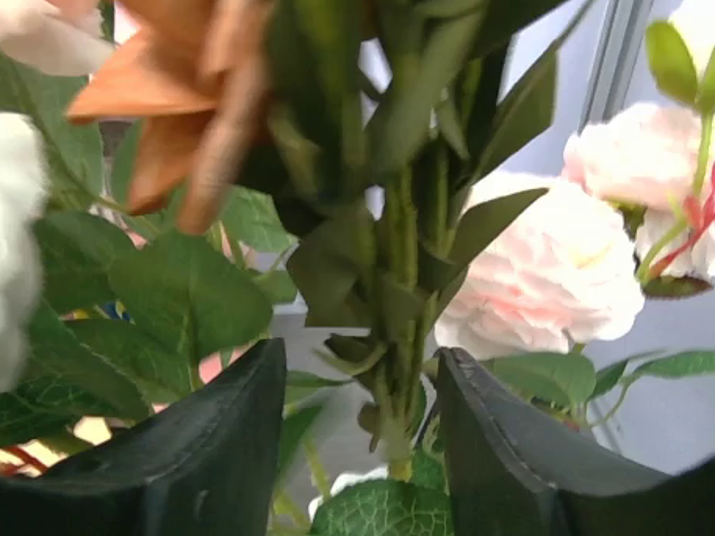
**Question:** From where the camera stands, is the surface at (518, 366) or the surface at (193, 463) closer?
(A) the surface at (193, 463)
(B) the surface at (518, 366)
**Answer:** (A)

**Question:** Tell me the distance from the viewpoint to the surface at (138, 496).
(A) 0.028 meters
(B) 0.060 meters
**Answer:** (B)

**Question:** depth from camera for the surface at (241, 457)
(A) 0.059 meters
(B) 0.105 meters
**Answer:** (B)

